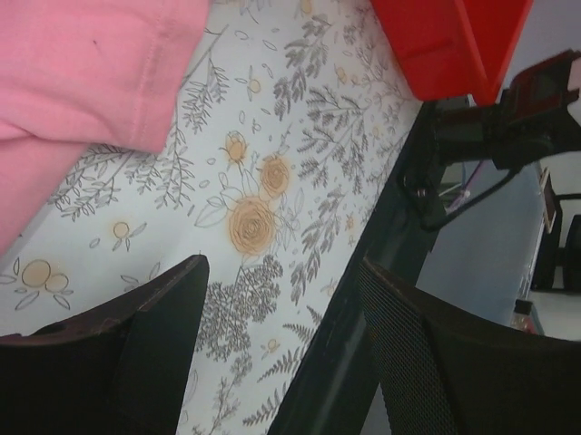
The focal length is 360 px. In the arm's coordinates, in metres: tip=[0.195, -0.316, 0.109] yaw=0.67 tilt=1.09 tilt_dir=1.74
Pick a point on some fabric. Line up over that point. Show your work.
Fabric: pixel (93, 68)
Where the gripper would land: (181, 251)
Gap right in the picture ≈ -0.058 m
Gap up in the picture ≈ 0.085 m
Picture right, in the arm's axes = (cos(yaw), sin(yaw)) = (cos(0.67), sin(0.67)) = (0.784, 0.621)
Picture up, in the arm's axes = (-sin(yaw), cos(yaw)) = (-0.621, 0.784)
Move = gap right · picture right + gap up · picture up = -0.058 · (0.784, 0.621) + 0.085 · (-0.621, 0.784) = (-0.098, 0.031) m
Target = tip + move = (0.195, -0.316) + (-0.098, 0.031) = (0.097, -0.285) m
Distance to move = √((-0.098)² + 0.031²) = 0.103 m
Already lined up (within 0.02 m)? 0.103 ≥ 0.02, so no
